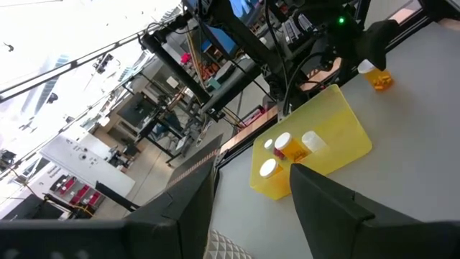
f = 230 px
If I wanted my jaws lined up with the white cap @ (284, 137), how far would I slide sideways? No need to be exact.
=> Right by 107 millimeters.
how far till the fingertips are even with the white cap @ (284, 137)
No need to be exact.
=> About 392 millimeters.
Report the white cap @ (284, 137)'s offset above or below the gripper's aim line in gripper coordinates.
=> Down by 136 millimeters.
